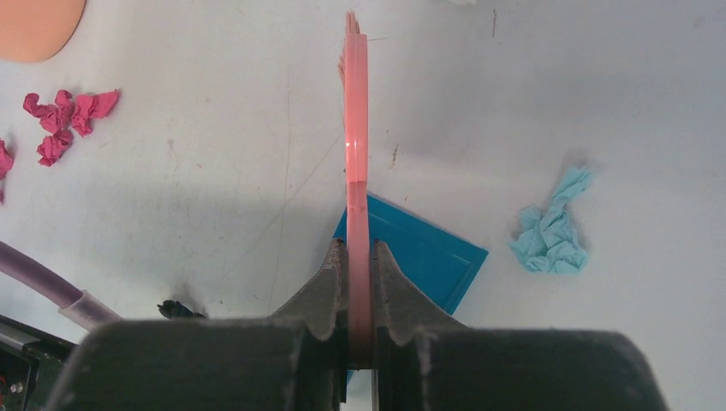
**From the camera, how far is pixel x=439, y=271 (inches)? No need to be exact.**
12

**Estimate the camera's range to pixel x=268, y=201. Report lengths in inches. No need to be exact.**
15

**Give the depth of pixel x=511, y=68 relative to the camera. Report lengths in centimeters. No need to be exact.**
30

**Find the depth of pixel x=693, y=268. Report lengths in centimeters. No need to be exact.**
25

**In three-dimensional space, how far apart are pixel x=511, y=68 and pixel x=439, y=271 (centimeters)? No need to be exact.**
18

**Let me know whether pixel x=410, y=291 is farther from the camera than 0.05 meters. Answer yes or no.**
yes

